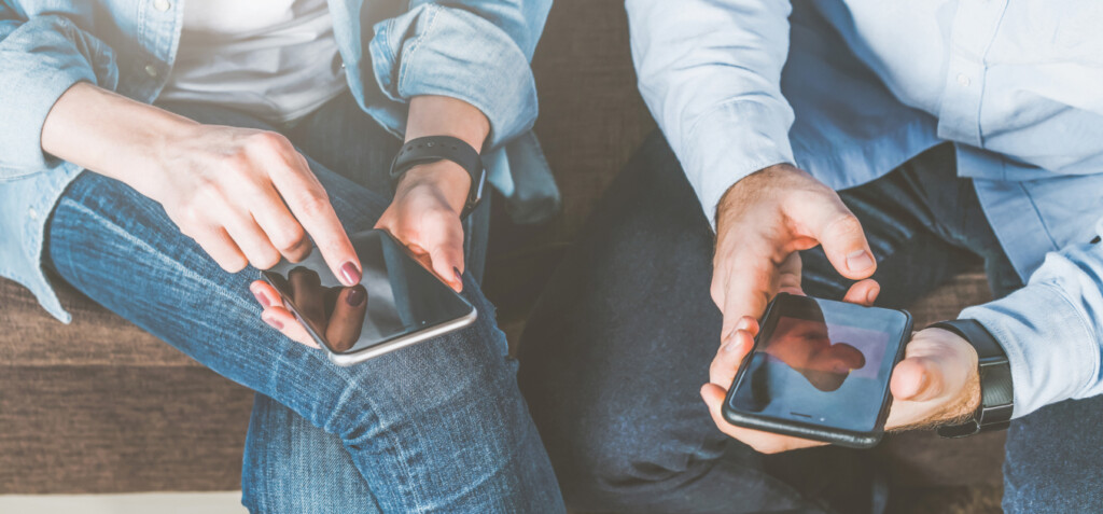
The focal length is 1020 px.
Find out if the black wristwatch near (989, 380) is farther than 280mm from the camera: yes
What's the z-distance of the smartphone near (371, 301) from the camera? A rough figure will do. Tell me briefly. Somewhere near 535mm.
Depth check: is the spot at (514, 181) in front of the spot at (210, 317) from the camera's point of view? no
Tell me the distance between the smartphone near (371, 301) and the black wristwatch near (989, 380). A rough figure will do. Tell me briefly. Roughly 327mm in a straight line.
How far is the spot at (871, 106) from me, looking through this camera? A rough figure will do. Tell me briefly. Looks like 705mm.
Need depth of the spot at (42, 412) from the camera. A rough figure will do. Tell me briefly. 765mm.
